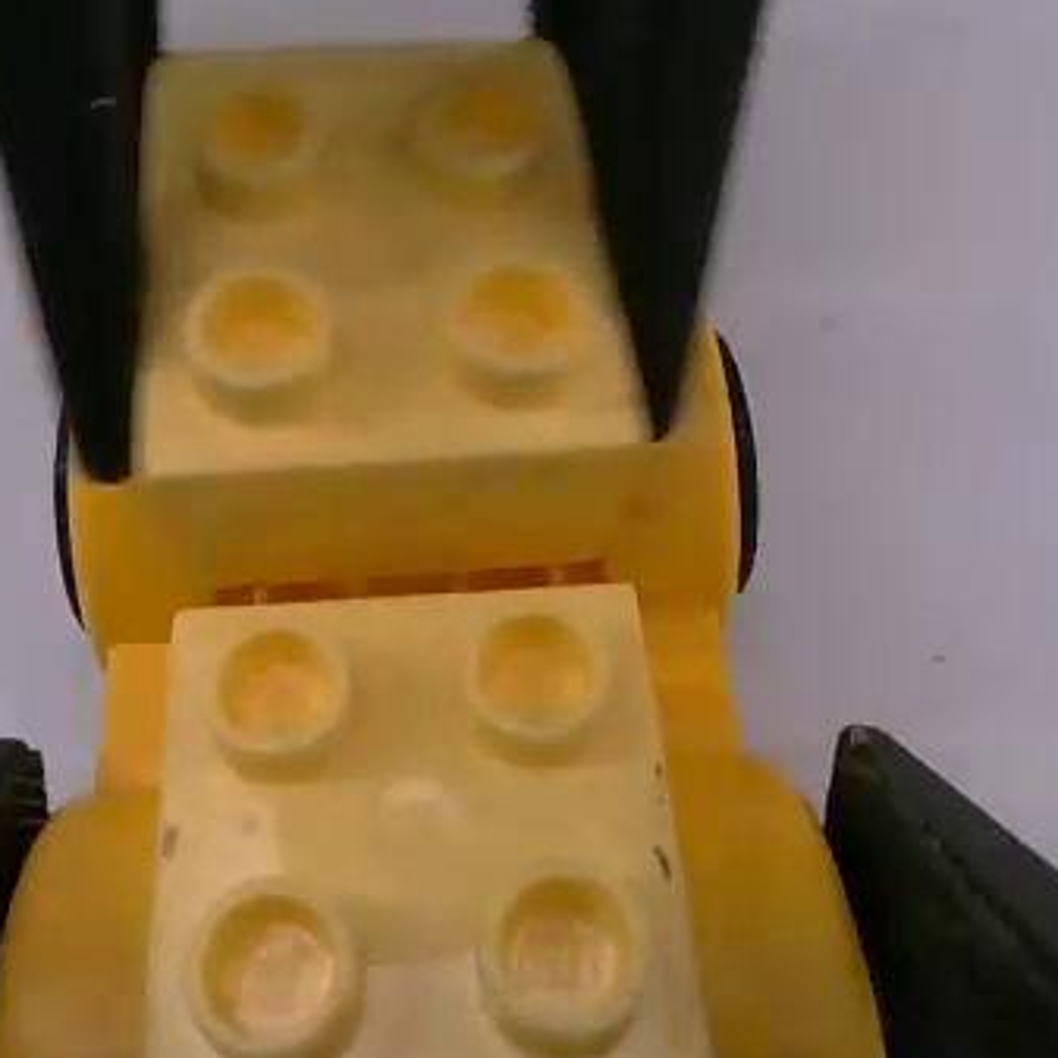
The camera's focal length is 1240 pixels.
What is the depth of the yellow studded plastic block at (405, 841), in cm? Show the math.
True size ≈ 3.1 cm
Edges: (159, 844), (674, 839)
Size in pixels = √((674 - 159)² + (844 - 839)²) = 515 px
Distance from the camera = focal length · true size / size in pixels = 1240 · 3.1 / 515 = 7.5 cm
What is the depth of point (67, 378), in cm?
8.2
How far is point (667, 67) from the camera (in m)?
0.077
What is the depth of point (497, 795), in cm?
7.4
